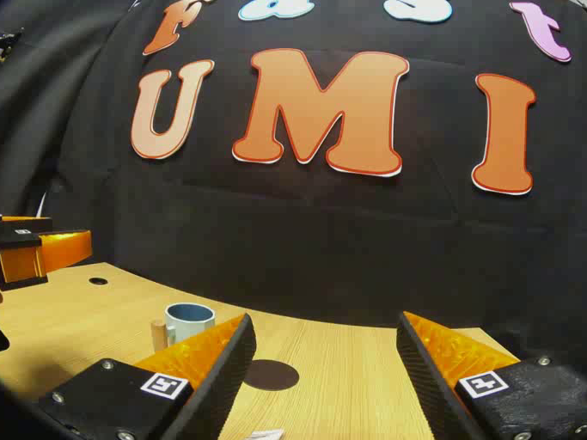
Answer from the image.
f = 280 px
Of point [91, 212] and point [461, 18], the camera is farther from point [91, 212].
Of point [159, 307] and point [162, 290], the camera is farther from point [162, 290].
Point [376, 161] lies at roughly 49.4 cm from the camera.
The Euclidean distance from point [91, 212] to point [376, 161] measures 86.9 cm.
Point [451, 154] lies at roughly 44.8 cm from the camera.
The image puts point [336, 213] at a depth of 53.3 cm.
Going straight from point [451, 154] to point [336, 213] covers 26.4 cm.
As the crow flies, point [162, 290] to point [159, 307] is 10.5 cm.
